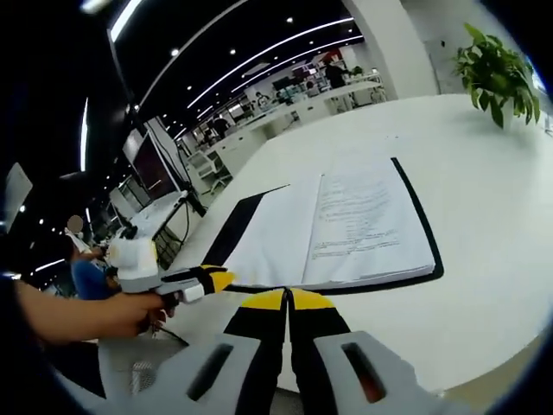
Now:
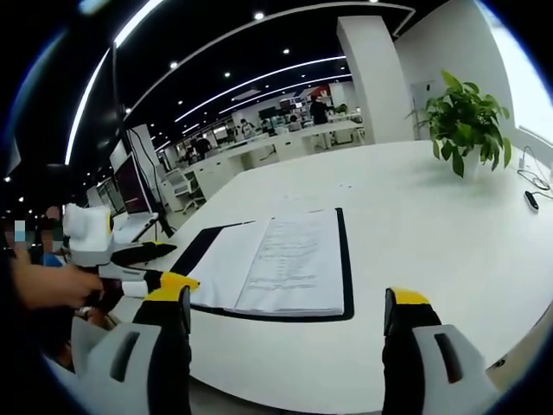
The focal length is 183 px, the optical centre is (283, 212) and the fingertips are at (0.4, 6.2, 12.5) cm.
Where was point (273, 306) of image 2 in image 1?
[352, 274]
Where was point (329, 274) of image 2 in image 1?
[410, 227]
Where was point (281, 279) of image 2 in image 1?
[354, 240]
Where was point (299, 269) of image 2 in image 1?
[373, 225]
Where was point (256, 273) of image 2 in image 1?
[320, 238]
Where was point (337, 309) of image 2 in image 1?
[430, 266]
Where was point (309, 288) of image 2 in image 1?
[393, 246]
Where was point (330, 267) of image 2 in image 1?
[409, 219]
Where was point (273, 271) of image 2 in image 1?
[342, 232]
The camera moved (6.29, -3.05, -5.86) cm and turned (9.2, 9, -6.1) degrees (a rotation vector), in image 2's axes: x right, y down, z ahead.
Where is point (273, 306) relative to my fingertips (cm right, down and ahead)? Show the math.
Same point in image 1: (352, 274)
Lens distortion: too large to triangulate
Depth by eye ≈ 26.6 cm
Right of the camera ≈ -1.7 cm
Down from the camera ≈ 15.1 cm
From the fingertips = (right, down, depth) - fingertips = (-1.7, 15.1, 26.6) - (0.4, 6.2, 12.5) = (-2.1, 8.9, 14.1) cm
Between the fingers? no
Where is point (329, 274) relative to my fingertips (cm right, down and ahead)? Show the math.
Same point in image 1: (410, 227)
Lens distortion: too large to triangulate
Depth by eye ≈ 29.2 cm
Right of the camera ≈ 7.8 cm
Down from the camera ≈ 10.6 cm
From the fingertips = (right, down, depth) - fingertips = (7.8, 10.6, 29.2) - (0.4, 6.2, 12.5) = (7.4, 4.4, 16.7) cm
Between the fingers? no
